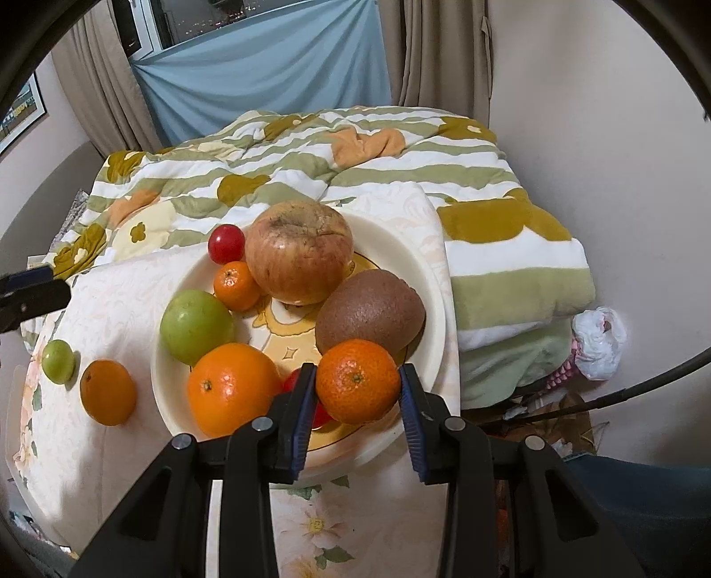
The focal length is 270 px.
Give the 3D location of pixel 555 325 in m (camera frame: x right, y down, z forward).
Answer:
(0.342, 0.037, 0.377)

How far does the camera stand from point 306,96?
3.465 ft

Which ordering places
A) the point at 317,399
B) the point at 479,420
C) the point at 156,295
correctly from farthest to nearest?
the point at 479,420, the point at 156,295, the point at 317,399

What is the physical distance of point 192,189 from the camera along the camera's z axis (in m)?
0.663

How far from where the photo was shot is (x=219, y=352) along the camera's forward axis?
0.131 meters

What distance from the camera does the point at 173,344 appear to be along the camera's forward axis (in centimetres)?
14.6

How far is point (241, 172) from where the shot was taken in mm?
720

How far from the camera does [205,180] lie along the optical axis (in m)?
0.665

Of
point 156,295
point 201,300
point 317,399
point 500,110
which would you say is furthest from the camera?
point 500,110

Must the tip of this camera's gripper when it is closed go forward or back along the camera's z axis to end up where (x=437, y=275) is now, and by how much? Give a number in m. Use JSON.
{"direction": "forward", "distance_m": 0.058}

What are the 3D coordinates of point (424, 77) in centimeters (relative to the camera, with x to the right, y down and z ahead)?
(29.1, -96.6, 83.9)

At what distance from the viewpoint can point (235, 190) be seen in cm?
59.0

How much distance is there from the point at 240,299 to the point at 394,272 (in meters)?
0.109

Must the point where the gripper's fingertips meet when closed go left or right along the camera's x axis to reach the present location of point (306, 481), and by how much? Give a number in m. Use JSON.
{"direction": "left", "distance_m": 0.024}

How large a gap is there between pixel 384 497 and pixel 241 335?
145 millimetres

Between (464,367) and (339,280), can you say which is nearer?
(339,280)

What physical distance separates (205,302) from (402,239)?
0.135 metres

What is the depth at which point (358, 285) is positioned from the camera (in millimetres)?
150

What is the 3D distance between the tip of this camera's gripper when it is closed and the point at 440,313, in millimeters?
57

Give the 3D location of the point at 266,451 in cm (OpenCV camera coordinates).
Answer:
(-2.6, 4.3, 6.9)

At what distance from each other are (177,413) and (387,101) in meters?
1.470

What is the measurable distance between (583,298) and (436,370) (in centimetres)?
34.1

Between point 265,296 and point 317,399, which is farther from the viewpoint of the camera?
point 265,296

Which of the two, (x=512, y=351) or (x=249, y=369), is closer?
(x=249, y=369)

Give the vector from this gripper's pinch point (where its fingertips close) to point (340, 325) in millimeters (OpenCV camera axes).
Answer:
(-10, -25, 17)

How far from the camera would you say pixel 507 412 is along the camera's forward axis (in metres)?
0.609

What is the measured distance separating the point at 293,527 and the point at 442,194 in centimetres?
57.2
